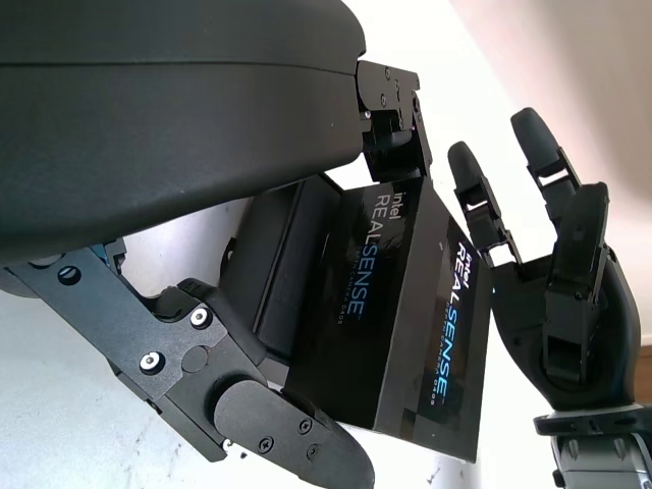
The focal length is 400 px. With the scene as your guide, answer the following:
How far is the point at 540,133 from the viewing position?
218 millimetres

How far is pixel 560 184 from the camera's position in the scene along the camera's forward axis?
219 millimetres

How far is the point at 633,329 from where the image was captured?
189 millimetres

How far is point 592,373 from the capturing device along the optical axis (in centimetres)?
19.4

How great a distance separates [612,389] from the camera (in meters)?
0.187
